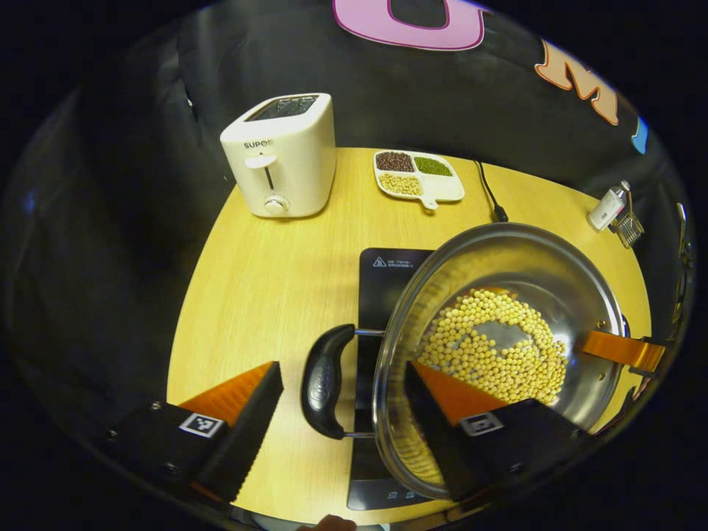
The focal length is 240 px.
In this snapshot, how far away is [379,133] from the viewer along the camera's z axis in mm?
421

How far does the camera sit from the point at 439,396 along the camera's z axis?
0.094 m

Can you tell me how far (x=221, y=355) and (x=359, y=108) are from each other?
0.530 m

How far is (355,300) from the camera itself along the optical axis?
288 millimetres

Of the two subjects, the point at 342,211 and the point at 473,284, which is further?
the point at 342,211

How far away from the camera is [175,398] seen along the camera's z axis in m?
0.203

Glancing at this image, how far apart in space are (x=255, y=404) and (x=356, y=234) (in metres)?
0.290

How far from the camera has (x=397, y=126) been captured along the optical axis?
401 mm

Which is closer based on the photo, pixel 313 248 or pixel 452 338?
pixel 452 338

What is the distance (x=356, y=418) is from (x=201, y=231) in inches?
20.90

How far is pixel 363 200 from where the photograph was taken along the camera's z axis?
0.379 metres

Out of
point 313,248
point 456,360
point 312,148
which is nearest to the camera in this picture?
point 456,360

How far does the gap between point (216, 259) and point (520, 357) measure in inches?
16.87

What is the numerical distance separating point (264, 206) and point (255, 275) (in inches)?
4.75

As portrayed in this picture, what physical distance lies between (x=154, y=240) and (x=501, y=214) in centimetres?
62.6

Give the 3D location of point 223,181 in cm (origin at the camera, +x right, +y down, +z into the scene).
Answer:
(-32.6, -24.5, 49.7)

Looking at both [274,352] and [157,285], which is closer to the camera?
[274,352]

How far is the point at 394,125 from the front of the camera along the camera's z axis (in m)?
0.400

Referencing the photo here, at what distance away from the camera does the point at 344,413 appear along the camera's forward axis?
0.192 meters

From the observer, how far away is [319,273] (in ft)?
1.011

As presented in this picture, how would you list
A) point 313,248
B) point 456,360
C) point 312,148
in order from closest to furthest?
point 456,360 → point 312,148 → point 313,248

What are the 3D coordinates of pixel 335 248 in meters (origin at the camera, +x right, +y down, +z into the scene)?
(-0.026, -0.026, 0.328)

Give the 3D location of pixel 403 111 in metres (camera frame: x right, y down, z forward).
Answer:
(0.101, -0.346, 0.366)
